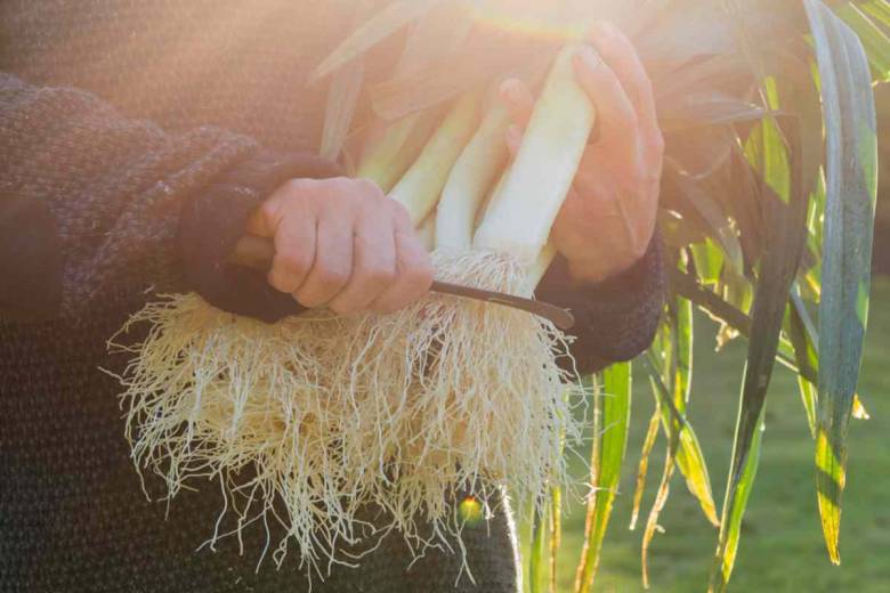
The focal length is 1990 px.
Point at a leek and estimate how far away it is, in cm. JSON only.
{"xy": [540, 167], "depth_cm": 132.0}
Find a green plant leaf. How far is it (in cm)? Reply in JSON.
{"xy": [763, 310], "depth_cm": 146.9}
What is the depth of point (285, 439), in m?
1.263
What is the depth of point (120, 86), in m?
1.357
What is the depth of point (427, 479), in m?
1.296
